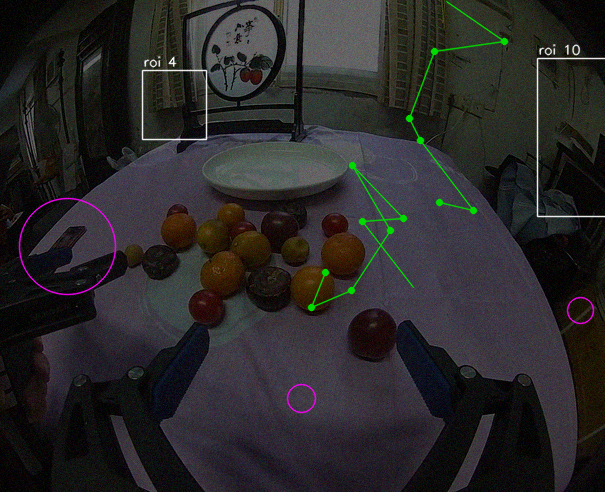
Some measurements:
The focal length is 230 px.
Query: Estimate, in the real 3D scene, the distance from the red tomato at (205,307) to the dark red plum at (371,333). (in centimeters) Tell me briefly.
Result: Best guess: 13.0 cm.
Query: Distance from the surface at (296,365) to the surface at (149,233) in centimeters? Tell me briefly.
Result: Approximately 27.0 cm.
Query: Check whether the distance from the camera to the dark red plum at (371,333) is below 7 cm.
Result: No
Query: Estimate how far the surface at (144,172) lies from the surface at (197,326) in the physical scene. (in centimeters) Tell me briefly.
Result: Approximately 53.3 cm.
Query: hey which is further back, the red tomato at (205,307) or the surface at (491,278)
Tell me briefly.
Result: Probably the surface at (491,278).
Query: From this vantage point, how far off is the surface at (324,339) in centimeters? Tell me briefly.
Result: 18.1 cm from the camera.
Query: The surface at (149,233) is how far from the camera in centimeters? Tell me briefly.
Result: It's roughly 27.8 cm from the lens.
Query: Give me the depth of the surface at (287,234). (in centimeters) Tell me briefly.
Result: I'd estimate 24.3 cm.
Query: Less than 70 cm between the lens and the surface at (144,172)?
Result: Yes
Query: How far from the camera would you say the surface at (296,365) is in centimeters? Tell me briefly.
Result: Its depth is about 16.4 cm.
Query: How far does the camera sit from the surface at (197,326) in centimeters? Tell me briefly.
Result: Estimated at 10.0 cm.
